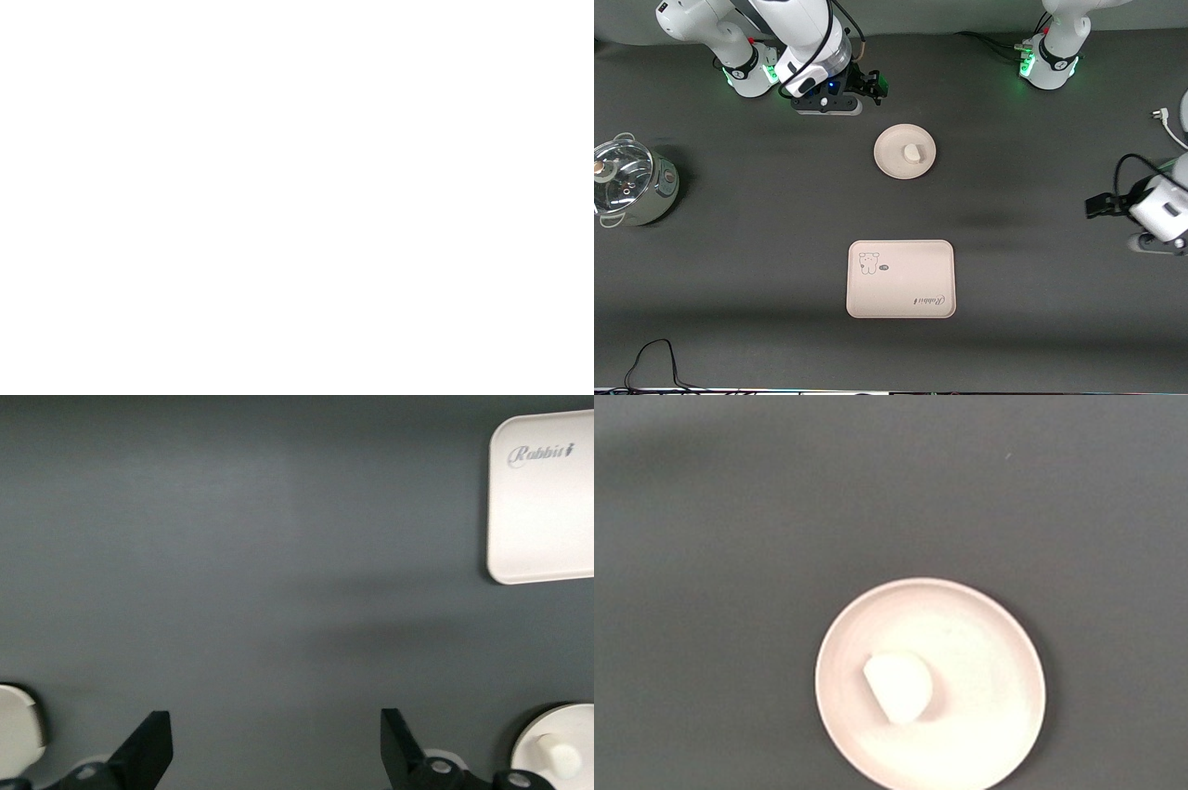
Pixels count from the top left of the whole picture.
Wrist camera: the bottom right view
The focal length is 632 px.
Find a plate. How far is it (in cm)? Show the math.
Position in the image: (986, 714)
Endpoints: (815, 689), (1045, 689)
Apparent span = 1045 - 815 = 230 px
Real span: about 20.0 cm
Distance = focal length * real span / apparent span = 632 * 20.0 / 230 = 55.0 cm
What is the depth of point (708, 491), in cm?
52.6
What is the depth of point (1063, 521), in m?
0.49
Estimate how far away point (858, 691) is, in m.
0.56
